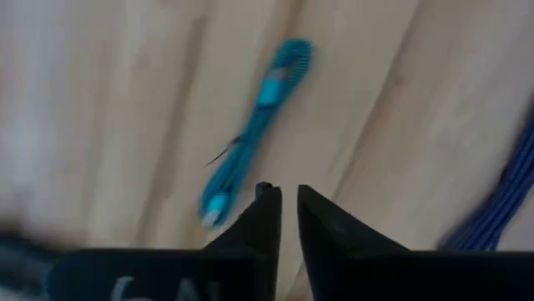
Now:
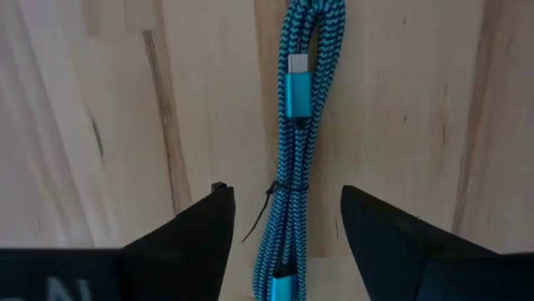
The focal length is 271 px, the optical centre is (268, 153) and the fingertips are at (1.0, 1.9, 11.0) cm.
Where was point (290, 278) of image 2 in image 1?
[227, 195]
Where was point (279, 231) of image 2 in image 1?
[229, 168]
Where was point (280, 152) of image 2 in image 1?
[247, 119]
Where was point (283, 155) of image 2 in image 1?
[247, 121]
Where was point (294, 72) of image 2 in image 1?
[273, 78]
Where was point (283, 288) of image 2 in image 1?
[220, 200]
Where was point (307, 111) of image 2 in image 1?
[274, 101]
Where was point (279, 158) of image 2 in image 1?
[245, 122]
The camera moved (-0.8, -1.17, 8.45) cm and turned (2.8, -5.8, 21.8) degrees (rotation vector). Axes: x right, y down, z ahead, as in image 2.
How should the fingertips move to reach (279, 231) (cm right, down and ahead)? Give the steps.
Match in image 1: (229, 168)
Lens distortion: small
Without the rotation = (229, 168) rotated by (-2.8, 5.8, -21.8) degrees = (267, 189)
Disparity in y = 189 − 231 = -42 px
Pixels from centre = 189 − 153 = 36 px
Depth = (focal length × move down − pixels from centre × move ahead) / disparity = (271 × (-1.17) − 36 × 8.45) / (-42) = (-317.07 − 304.2) / (-42) = -621.27 / (-42) = 14.8 cm
Right of the camera = (x − centre x) × depth / focal length = (279 − 268) × 14.8 / 271 = 0.6 cm
Down from the camera = (y − centre y) × depth / focal length = (231 − 153) × 14.8 / 271 = 4.3 cm
Offset = (right, down, depth) − fingertips = (0.6, 4.3, 14.8) − (1.0, 1.9, 11.0) = (-0.4, 2.4, 3.8) cm
Between the fingers? no
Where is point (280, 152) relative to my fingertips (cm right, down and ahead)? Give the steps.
Match in image 1: (247, 119)
Lens distortion: small
Without the rotation = (247, 119) rotated by (-2.8, 5.8, -21.8) degrees = (265, 137)
Disparity in x = 265 − 280 = -15 px
Pixels from centre = 265 − 268 = -3 px
Depth = (focal length × move right − pixels from centre × move ahead) / disparity = (271 × (-0.8) − (-3) × 8.45) / (-15) = (-216.8 − (-25.35)) / (-15) = -191.45 / (-15) = 12.8 cm
Right of the camera = (x − centre x) × depth / focal length = (280 − 268) × 12.8 / 271 = 0.6 cm
Down from the camera = (y − centre y) × depth / focal length = (152 − 153) × 12.8 / 271 = 0.0 cm
Offset = (right, down, depth) − fingertips = (0.6, 0.0, 12.8) − (1.0, 1.9, 11.0) = (-0.4, -1.9, 1.8) cm
Between the fingers? no
